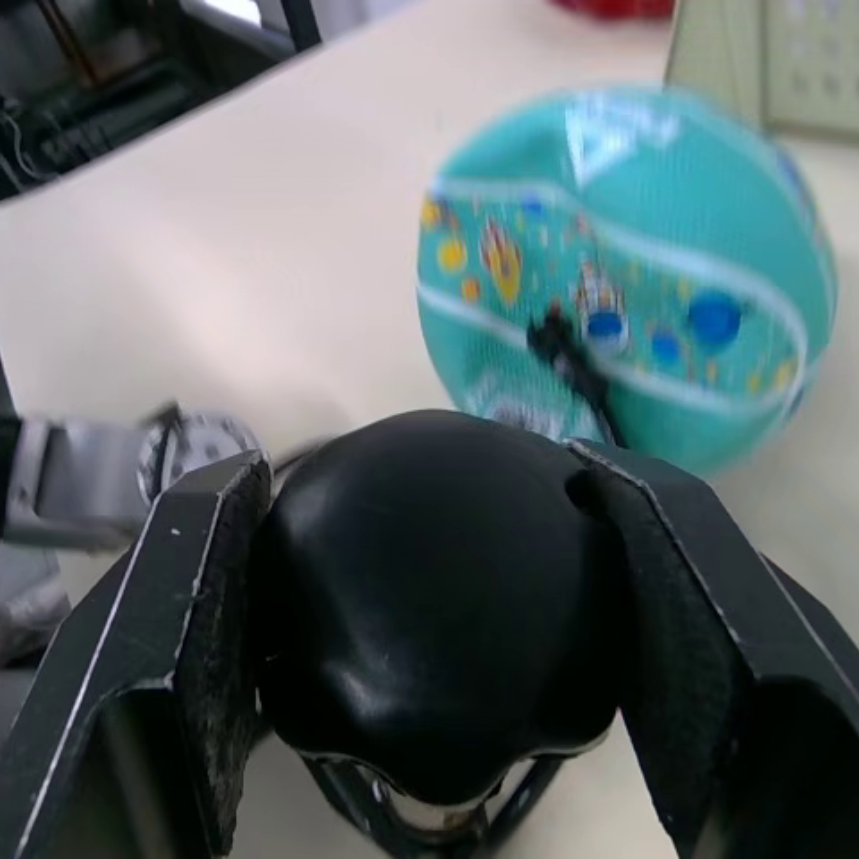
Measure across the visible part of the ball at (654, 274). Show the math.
Physical span ≈ 17.3 cm
Edge pixels: (421, 217), (834, 319)
Span in the image = √((834 - 421)² + (319 - 217)²) = 425 px
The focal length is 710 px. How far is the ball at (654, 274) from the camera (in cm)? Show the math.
Depth = focal length × physical span / span in the image = 710 × 17.3 / 425 = 28.9 cm
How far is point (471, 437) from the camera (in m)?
0.087
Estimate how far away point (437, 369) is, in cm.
33.7
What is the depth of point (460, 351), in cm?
32.2
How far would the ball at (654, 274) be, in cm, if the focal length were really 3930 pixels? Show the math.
Depth = focal length × physical span / span in the image = 3930 × 17.3 / 425 = 160.0 cm
